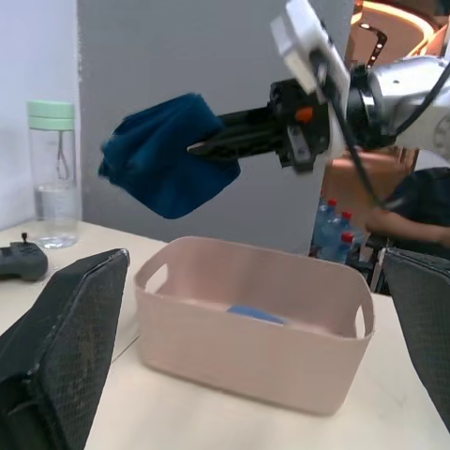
[request] Grasp planning: width of the container seen at column 255, row 367?
[reply] 208 mm
[request] Say the depth of the container seen at column 255, row 367.
[reply] 336 mm
